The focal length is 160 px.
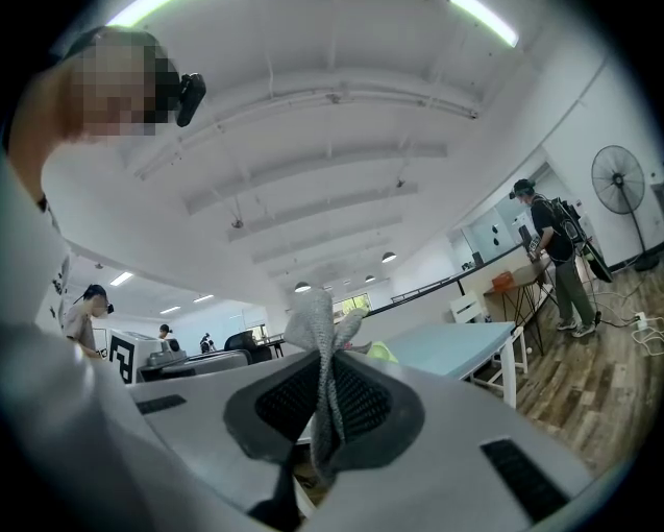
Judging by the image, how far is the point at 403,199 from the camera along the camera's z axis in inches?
175.94

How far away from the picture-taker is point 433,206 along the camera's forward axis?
4059 mm

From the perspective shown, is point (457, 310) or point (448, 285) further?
point (448, 285)

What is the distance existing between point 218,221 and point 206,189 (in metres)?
0.901

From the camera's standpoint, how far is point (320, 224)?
14.760 feet

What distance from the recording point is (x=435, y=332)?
90.4 centimetres

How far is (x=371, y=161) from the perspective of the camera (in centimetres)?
268.1

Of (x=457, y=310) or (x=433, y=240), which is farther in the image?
(x=433, y=240)

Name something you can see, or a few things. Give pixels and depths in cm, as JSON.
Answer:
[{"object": "soft grey cloth", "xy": [314, 327], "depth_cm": 9.9}]

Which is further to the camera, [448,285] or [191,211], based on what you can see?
[191,211]

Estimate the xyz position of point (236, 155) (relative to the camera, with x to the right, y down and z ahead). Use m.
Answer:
(-1.469, -1.698, 1.915)

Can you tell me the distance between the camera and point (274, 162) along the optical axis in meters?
2.297

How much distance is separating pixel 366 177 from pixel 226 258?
392.3 cm

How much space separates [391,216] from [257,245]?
4.499 m

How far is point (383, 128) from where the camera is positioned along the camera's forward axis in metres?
2.181

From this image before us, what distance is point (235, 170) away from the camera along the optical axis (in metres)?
2.125

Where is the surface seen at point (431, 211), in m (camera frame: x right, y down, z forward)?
(3.019, -1.688, 4.205)

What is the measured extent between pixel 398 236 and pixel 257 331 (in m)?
6.505
